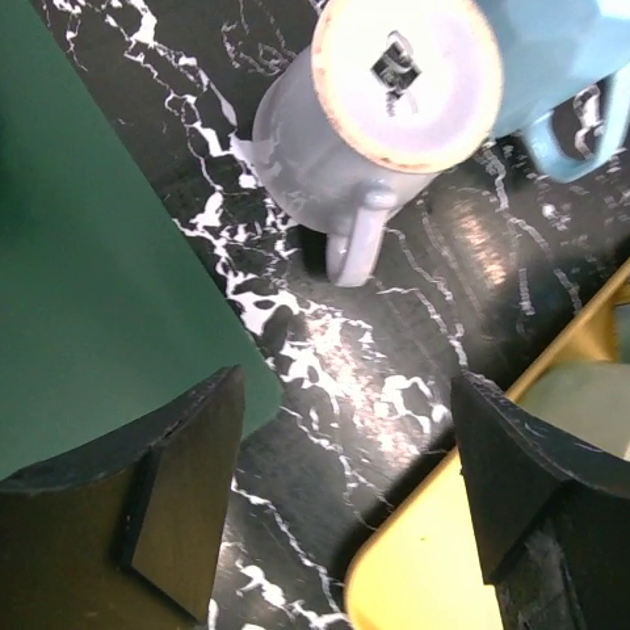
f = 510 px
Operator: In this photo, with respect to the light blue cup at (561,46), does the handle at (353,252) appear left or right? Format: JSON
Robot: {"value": "left"}
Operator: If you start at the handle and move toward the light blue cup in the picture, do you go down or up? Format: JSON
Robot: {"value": "up"}
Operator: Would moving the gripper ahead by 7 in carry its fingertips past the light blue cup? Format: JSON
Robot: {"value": true}
